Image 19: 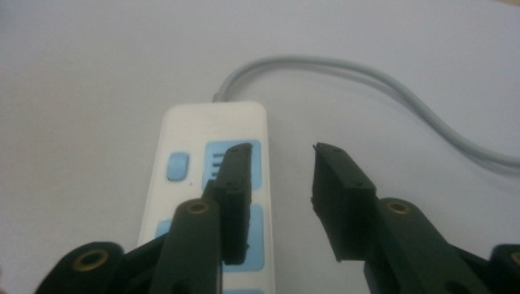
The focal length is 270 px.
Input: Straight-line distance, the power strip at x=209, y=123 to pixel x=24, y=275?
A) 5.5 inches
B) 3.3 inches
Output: A
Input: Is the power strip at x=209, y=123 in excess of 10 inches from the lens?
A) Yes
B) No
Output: B
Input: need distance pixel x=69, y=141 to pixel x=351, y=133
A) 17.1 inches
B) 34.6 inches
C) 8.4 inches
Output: C
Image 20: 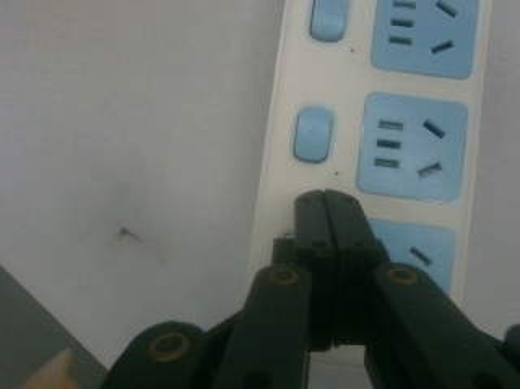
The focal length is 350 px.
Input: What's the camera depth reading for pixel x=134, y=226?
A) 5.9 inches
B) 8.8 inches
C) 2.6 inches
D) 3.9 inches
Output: A
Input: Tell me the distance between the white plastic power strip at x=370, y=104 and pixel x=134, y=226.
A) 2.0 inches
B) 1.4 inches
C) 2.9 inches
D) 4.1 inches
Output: D
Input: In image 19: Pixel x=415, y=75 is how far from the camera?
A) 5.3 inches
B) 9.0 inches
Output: B
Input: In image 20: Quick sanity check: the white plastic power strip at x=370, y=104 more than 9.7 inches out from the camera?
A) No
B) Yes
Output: A
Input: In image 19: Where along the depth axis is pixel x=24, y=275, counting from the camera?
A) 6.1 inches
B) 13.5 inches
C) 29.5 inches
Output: A
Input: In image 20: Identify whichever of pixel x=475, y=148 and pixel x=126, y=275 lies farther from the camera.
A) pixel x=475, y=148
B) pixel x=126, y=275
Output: B
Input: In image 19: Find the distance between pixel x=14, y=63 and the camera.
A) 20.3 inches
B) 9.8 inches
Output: B
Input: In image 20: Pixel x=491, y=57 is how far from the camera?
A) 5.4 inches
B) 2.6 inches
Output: A
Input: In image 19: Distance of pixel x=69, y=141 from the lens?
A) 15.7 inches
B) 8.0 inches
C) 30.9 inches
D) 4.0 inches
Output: B
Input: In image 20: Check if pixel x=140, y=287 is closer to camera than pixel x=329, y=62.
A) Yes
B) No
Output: B
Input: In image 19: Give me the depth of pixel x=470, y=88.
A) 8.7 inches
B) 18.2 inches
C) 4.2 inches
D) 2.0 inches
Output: A
